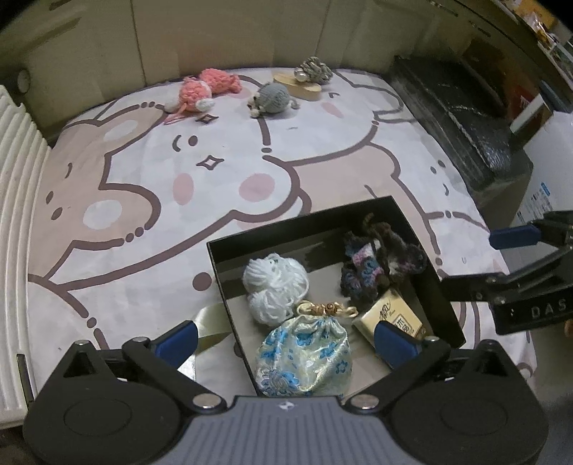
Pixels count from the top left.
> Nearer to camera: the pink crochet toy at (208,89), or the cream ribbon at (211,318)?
the cream ribbon
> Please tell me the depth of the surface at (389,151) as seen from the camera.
37.4 cm
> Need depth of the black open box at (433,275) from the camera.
23.8 cm
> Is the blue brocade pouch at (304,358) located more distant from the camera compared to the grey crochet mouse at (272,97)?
no
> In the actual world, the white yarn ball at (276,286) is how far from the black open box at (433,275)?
15.9 cm
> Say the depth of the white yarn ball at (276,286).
21.9 cm
